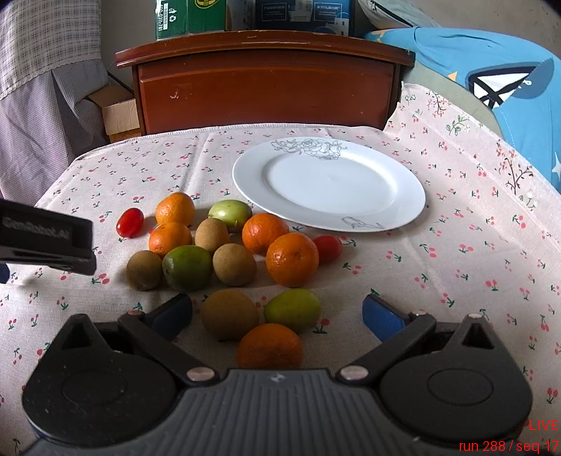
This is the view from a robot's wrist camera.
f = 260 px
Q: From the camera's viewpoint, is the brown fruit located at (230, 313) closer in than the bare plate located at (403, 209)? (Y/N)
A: Y
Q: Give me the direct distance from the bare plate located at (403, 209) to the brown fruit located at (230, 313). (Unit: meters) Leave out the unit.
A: 0.18
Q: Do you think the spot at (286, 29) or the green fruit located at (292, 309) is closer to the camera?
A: green fruit located at (292, 309)
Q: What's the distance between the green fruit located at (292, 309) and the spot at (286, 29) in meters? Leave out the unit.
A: 0.64
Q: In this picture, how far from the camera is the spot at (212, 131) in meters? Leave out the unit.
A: 0.39
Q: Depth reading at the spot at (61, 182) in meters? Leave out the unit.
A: 0.29
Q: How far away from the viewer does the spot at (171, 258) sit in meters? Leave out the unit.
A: 0.15
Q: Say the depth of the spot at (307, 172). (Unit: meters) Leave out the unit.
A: 0.29
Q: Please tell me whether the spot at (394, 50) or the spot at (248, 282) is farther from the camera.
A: spot at (394, 50)
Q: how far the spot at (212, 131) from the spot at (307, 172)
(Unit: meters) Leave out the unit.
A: 0.20
